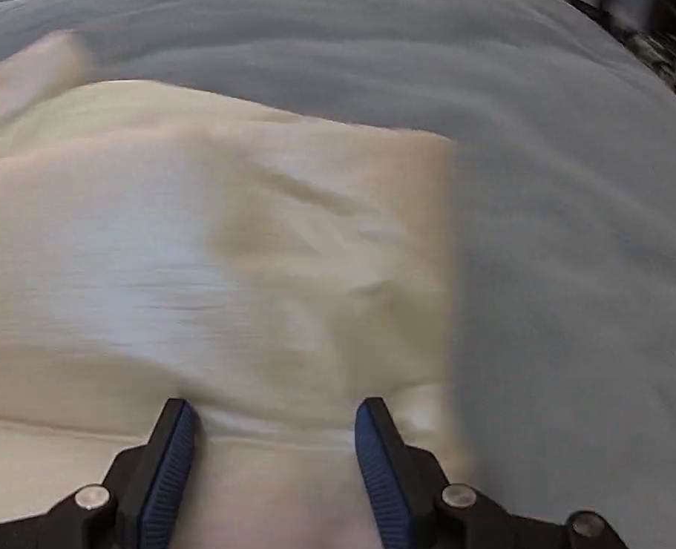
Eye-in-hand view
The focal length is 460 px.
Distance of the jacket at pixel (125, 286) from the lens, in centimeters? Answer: 11.9
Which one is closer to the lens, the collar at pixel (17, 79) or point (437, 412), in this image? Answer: point (437, 412)
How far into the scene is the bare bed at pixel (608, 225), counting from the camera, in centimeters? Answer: 20.1
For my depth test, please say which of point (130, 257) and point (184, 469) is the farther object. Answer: point (130, 257)
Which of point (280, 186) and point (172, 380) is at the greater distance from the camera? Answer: point (280, 186)
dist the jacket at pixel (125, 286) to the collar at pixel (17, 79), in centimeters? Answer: 19.5
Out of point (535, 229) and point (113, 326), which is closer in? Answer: point (113, 326)
